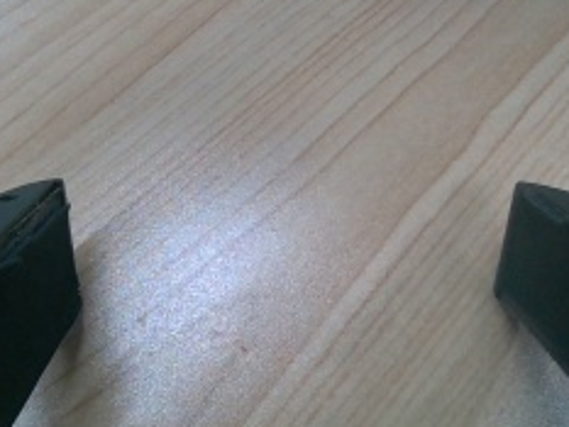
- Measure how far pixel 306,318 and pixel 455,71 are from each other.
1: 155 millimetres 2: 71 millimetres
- 2
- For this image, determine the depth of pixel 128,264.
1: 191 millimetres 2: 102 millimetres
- 2
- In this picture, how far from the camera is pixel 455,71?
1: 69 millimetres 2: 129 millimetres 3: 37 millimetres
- 2
